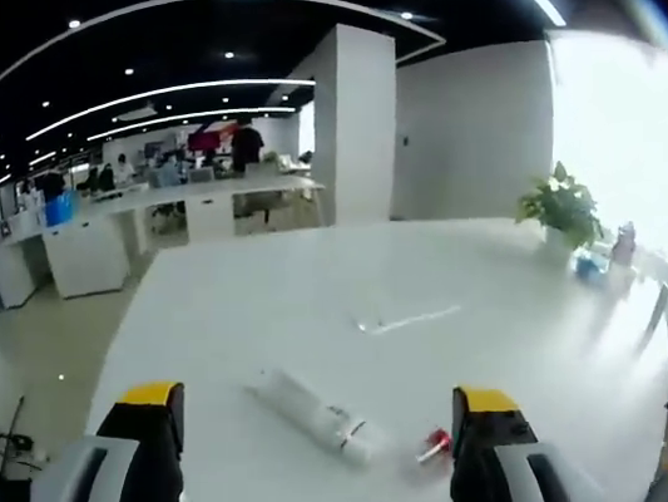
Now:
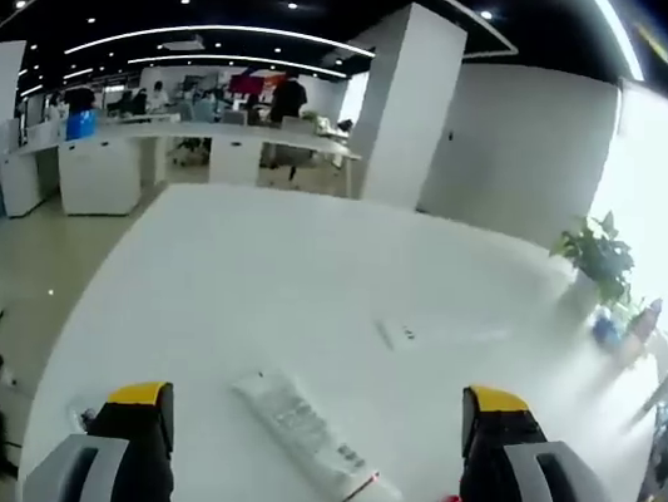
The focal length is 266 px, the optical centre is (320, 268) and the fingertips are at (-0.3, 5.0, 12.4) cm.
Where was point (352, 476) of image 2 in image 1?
[344, 425]
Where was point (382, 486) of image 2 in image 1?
[372, 429]
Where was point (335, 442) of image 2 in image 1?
[325, 403]
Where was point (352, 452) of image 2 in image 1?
[340, 409]
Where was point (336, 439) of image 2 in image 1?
[326, 402]
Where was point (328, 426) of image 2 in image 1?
[319, 394]
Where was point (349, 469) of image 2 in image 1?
[340, 421]
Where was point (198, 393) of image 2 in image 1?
[216, 396]
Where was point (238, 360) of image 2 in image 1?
[244, 367]
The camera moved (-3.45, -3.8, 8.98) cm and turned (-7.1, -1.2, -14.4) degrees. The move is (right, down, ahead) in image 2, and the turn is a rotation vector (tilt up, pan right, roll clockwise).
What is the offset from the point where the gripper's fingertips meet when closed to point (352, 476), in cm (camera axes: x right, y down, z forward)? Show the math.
Match in image 1: (344, 425)
Lens distortion: too large to triangulate
Estimated depth ≈ 17.0 cm
Right of the camera ≈ 2.7 cm
Down from the camera ≈ 17.2 cm
From the fingertips = (right, down, depth) - fingertips = (2.7, 17.2, 17.0) - (-0.3, 5.0, 12.4) = (3.0, 12.2, 4.6) cm
If I closed now, would that point be between the fingertips? no
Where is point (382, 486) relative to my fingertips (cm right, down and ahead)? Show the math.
Match in image 1: (372, 429)
Lens distortion: too large to triangulate
Estimated depth ≈ 16.9 cm
Right of the camera ≈ 5.4 cm
Down from the camera ≈ 18.9 cm
From the fingertips = (right, down, depth) - fingertips = (5.4, 18.9, 16.9) - (-0.3, 5.0, 12.4) = (5.7, 13.9, 4.5) cm
If I closed now, would that point be between the fingertips? no
